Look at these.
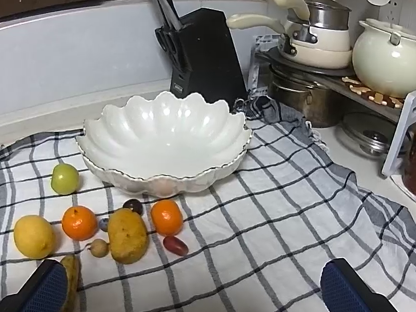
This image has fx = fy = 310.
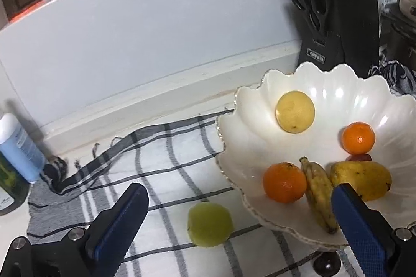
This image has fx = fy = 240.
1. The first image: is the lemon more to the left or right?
Left
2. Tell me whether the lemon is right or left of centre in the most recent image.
Right
